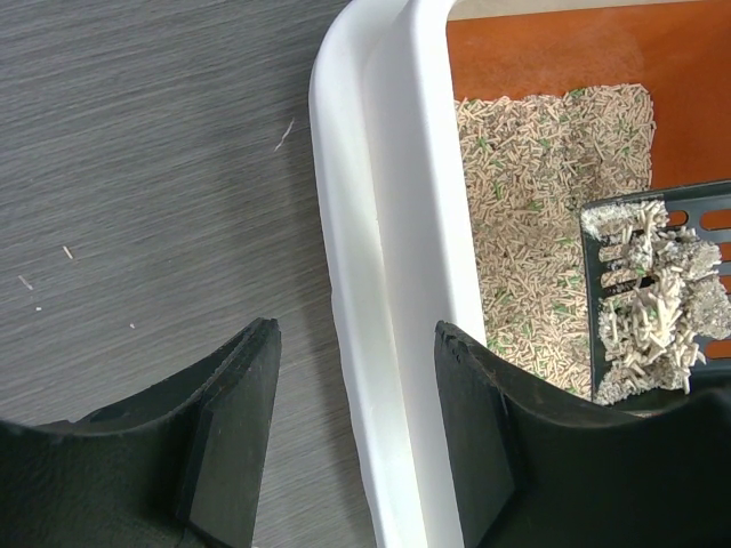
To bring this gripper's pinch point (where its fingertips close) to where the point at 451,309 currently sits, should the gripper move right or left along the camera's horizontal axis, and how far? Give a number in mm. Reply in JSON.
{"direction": "right", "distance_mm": 32}

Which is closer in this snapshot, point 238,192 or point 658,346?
point 658,346

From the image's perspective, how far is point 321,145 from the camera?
0.615 ft

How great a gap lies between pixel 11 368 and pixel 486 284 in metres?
0.308

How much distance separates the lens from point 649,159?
1.076 feet

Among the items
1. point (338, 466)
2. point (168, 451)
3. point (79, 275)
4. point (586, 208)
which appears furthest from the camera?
point (338, 466)

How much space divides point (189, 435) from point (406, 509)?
0.163 m

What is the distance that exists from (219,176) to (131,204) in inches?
2.26

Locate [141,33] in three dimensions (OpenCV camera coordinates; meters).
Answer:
(-0.140, -0.150, 0.274)

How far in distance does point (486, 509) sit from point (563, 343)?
0.860 ft

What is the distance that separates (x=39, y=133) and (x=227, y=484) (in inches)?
10.93

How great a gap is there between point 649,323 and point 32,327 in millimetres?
341

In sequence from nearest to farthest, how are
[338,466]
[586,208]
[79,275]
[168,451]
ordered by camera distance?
[168,451] < [586,208] < [79,275] < [338,466]

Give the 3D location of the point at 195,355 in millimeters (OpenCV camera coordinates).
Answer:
(-113, 52, 296)

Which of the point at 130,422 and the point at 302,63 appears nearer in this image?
the point at 130,422

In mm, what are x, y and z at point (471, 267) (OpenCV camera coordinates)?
(35, -3, 149)

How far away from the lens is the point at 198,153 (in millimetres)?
286

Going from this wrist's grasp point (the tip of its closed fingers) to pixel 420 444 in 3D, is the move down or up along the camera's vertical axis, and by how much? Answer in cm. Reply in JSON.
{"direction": "down", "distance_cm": 5.4}

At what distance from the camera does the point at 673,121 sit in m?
0.306

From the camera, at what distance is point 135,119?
0.278 metres

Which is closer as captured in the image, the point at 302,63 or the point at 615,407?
the point at 615,407

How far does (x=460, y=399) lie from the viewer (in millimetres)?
110

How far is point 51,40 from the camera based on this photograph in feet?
0.873

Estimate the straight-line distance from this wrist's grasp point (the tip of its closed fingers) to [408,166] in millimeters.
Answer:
60

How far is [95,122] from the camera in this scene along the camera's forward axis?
0.898 feet

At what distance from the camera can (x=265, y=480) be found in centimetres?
31.1

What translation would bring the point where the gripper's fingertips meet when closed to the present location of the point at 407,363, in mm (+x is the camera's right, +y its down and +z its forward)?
(20, 19, 40)
